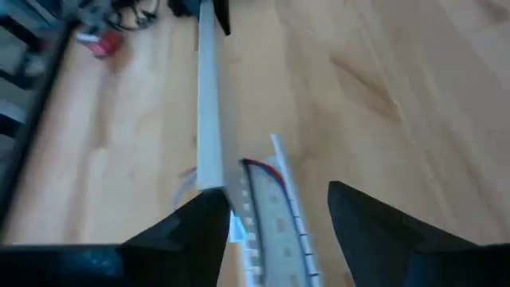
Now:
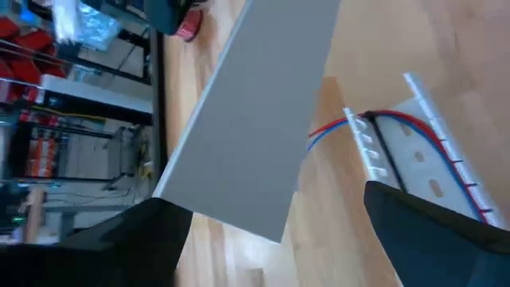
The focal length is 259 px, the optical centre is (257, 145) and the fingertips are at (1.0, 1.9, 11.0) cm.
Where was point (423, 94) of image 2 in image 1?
[282, 154]
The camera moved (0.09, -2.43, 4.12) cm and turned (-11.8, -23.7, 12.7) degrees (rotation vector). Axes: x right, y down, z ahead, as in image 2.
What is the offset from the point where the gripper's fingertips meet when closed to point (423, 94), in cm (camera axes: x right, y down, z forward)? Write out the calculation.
In image 1: (282, 154)
Lens distortion: small, but there's too little parallax to triangulate reliably
Depth by eye: about 21.2 cm
Right of the camera: about 13.8 cm
Down from the camera: about -4.2 cm
Offset = (right, down, depth) - fingertips = (13.8, -4.2, 21.2) - (1.0, 1.9, 11.0) = (12.8, -6.1, 10.2) cm
Between the fingers? no
